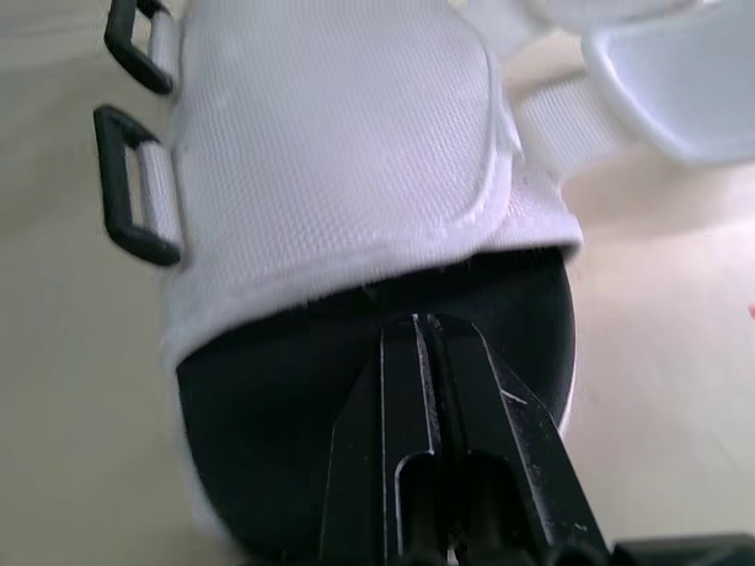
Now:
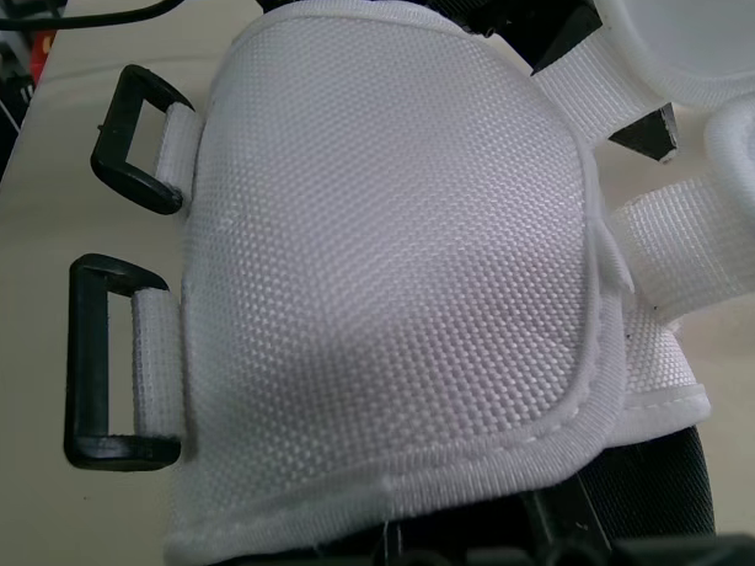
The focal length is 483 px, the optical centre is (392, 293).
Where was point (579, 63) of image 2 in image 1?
out of view
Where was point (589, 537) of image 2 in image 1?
on the gripper
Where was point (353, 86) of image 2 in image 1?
out of view
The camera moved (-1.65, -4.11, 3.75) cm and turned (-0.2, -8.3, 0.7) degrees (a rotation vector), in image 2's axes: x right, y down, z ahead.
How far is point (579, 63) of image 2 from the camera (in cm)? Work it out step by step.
Same point in image 1: out of view, so can't triangulate
Depth by eye ≈ 10.2 cm
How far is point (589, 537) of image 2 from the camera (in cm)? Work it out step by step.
Same point in image 1: it moves with the camera, so can't triangulate
Depth by eye ≈ 7.0 cm
